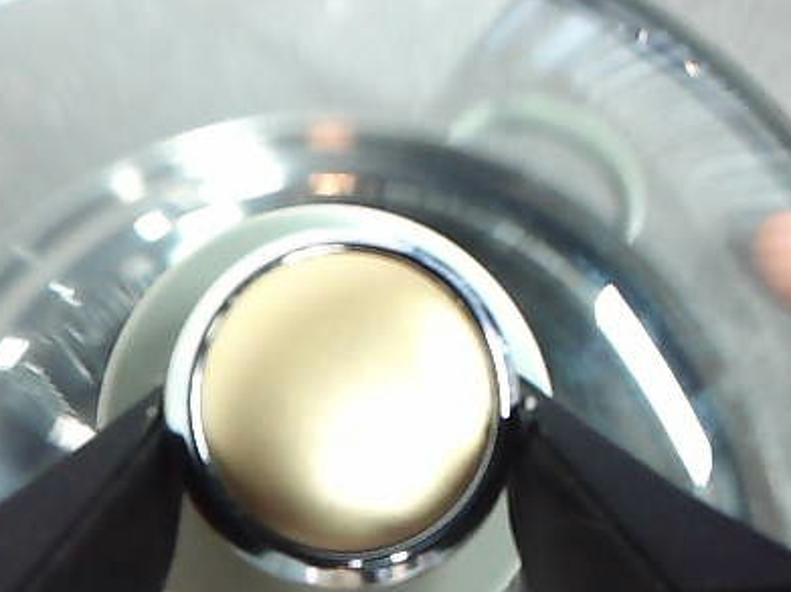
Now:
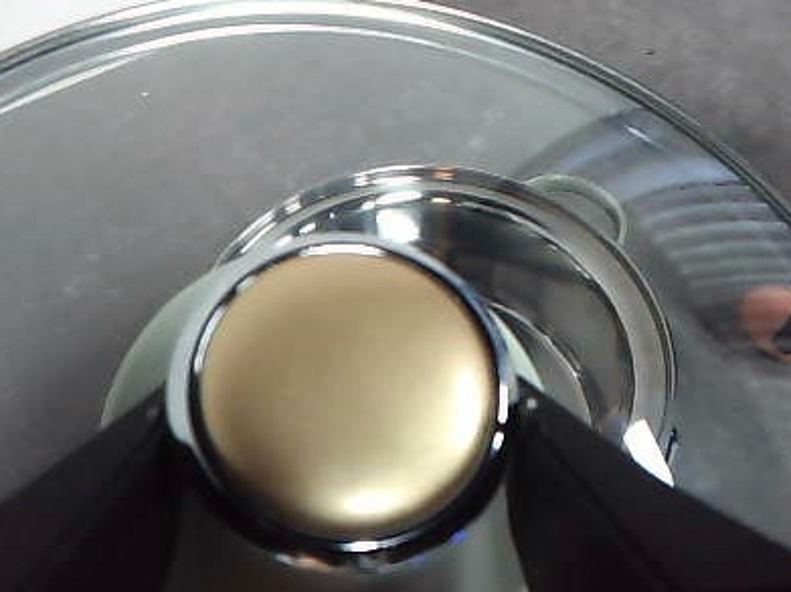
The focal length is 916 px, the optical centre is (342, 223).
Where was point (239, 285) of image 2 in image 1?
moved
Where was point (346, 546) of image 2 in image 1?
moved
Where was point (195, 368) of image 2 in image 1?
moved
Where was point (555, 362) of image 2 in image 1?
hidden
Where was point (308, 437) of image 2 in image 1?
moved
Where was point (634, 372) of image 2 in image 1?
hidden
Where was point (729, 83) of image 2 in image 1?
out of view
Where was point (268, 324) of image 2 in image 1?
moved
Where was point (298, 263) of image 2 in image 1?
moved
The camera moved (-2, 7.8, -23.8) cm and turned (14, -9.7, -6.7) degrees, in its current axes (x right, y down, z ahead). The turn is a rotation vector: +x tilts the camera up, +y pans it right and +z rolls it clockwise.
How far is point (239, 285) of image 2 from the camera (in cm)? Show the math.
Match in image 1: it moved, so can't triangulate
Depth ≈ 11.4 cm
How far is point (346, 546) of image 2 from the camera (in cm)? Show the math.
Match in image 1: it moved, so can't triangulate
Depth ≈ 9.8 cm
